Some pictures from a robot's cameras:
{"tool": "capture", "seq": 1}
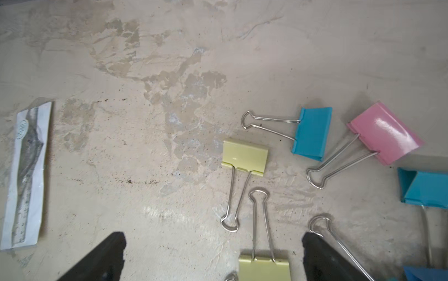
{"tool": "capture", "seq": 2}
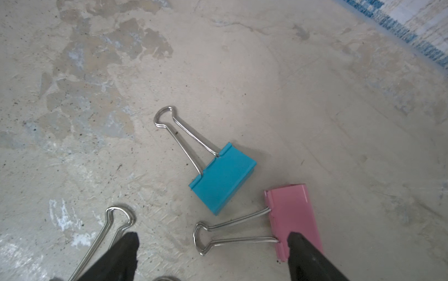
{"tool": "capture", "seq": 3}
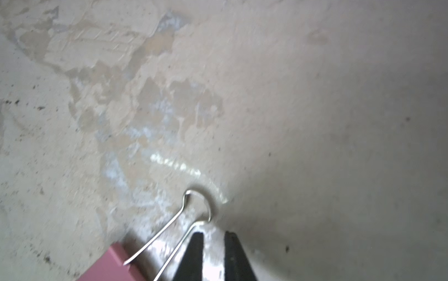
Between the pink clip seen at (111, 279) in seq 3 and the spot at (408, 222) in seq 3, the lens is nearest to the spot at (408, 222) in seq 3.
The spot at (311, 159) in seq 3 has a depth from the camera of 9.5 centimeters.
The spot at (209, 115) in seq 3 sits 10.9 centimeters from the camera.
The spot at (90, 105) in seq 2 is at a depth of 16.2 centimeters.
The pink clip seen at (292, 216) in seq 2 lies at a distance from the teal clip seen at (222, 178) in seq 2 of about 6.2 centimeters.
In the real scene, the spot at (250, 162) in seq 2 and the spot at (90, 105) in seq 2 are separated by 15.0 centimeters, point to point.
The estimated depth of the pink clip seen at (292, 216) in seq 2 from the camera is 15.2 centimeters.
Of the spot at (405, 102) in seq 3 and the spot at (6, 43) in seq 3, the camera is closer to the spot at (405, 102) in seq 3.
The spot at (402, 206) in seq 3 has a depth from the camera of 8.6 centimeters.
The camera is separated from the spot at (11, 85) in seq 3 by 16.1 centimeters.
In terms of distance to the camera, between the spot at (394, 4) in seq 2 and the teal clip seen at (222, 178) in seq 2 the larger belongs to the spot at (394, 4) in seq 2.
